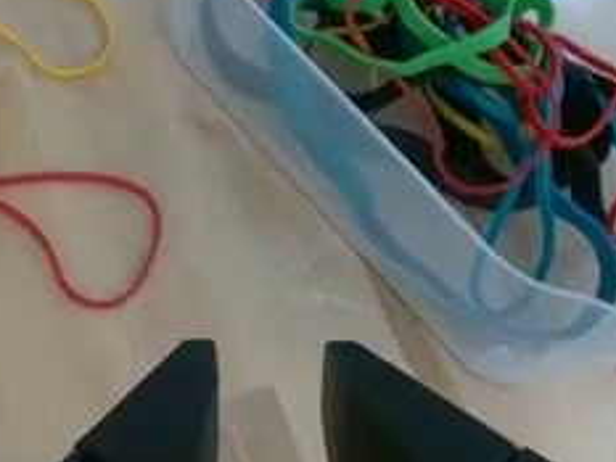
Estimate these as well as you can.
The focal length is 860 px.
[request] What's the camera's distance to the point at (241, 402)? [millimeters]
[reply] 251 millimeters from the camera.
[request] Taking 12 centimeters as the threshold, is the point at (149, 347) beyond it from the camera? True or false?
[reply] true
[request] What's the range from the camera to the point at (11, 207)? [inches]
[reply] It's roughly 10.0 inches from the lens.
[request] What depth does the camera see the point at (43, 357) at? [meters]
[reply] 0.238 meters from the camera.
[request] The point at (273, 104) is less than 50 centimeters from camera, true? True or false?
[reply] true
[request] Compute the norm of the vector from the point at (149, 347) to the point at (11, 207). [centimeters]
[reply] approx 6.0 centimeters
